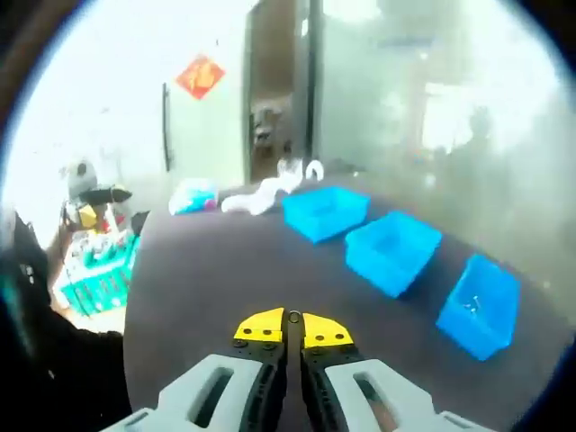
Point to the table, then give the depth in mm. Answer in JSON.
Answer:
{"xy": [224, 270], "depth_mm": 281}

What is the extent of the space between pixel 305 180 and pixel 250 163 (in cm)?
106.5

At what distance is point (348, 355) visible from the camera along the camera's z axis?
6.0 centimetres

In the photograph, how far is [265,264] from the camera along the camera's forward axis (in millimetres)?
302

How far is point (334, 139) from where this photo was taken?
2.298 ft

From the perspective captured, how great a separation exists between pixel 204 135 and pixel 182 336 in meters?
1.603

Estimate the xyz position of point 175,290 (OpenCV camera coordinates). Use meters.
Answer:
(-0.186, 0.103, 0.231)

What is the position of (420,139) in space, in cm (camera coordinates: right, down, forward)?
(33.6, -22.7, 41.2)

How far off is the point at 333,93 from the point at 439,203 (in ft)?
1.816

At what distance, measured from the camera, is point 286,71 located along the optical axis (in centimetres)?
106.1

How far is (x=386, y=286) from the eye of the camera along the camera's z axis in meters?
0.239

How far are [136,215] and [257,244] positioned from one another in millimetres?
1513

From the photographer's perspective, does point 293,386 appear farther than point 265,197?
No

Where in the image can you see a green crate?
[94,270]

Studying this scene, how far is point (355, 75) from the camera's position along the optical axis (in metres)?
0.498

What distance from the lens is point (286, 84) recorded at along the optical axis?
1128 mm

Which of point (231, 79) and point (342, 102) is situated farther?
point (231, 79)

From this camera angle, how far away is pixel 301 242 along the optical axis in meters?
0.357

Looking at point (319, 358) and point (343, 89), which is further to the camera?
point (343, 89)
